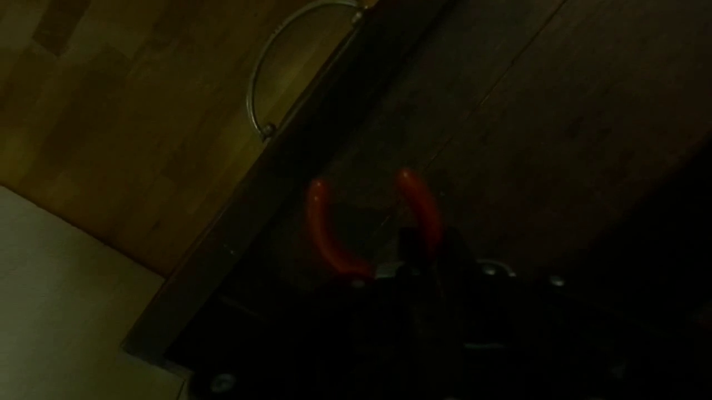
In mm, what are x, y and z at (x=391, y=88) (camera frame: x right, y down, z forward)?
(22, -77, 277)

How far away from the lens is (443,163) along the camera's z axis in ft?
0.987

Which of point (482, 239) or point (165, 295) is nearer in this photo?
point (165, 295)

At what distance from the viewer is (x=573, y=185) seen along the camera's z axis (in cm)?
31.8

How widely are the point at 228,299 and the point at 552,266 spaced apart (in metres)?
0.267

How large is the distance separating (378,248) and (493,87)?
14.6 cm

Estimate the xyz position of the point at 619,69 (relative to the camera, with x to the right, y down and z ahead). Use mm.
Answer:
(184, -94, 288)

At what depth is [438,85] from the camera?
27.9 centimetres

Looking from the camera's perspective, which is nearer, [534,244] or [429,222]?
[429,222]

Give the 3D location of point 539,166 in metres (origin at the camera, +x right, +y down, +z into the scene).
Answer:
(0.137, -0.027, 0.309)

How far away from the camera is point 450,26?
266mm

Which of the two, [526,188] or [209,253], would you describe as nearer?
[209,253]

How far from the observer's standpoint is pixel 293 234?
0.312 metres

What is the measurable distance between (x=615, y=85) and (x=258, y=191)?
261 millimetres

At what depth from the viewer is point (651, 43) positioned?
284 millimetres

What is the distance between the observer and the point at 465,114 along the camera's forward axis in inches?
11.37

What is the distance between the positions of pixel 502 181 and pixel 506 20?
0.371 feet

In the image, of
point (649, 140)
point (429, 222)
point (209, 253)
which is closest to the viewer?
point (429, 222)

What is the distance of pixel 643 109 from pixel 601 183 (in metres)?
0.060

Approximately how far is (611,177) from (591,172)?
1.8 centimetres

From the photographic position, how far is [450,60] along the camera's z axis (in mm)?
274

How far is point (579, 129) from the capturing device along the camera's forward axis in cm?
30.2

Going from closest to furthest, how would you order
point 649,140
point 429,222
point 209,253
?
point 429,222 → point 209,253 → point 649,140
